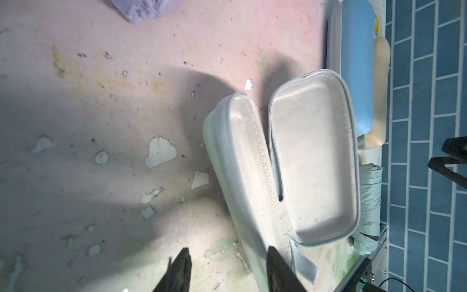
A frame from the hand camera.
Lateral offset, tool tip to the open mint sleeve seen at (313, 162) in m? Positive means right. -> 0.084
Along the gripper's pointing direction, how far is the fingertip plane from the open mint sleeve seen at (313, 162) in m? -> 0.079
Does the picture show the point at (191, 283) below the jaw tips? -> yes
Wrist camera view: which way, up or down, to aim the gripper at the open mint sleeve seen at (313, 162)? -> up
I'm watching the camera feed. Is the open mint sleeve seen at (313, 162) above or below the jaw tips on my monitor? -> above
